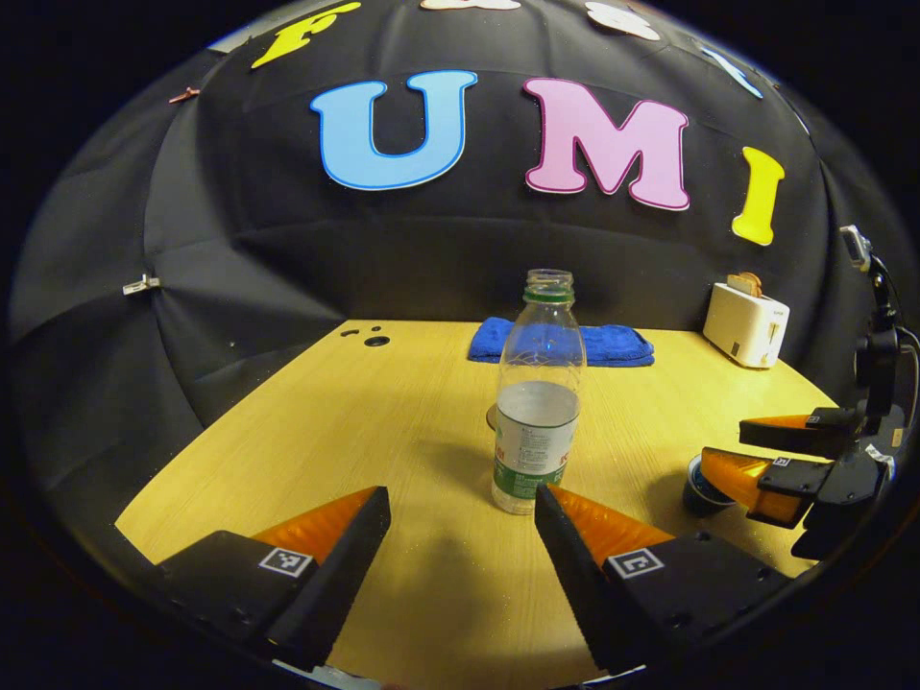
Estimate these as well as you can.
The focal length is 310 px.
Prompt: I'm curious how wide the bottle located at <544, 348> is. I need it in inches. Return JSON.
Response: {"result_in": 2.0}

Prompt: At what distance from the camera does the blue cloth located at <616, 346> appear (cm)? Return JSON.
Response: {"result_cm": 48.0}

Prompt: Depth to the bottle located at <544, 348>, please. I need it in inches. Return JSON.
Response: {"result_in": 6.6}

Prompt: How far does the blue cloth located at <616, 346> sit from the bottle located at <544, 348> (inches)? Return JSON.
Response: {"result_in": 15.2}

